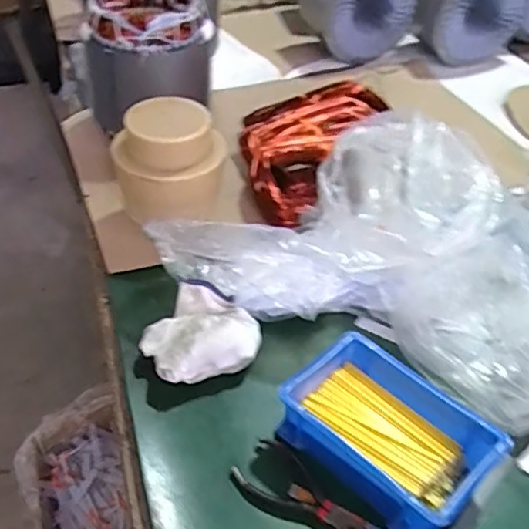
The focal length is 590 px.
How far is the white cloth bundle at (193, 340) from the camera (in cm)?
52.2
